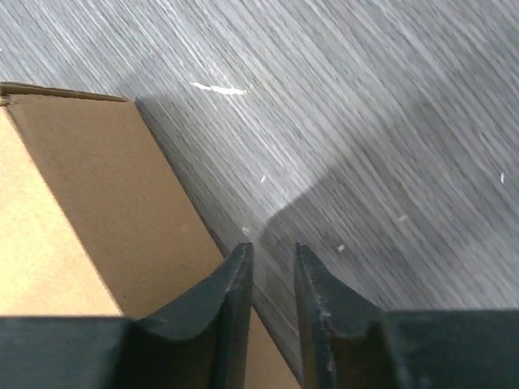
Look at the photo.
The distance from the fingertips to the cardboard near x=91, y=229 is 0.07 metres.
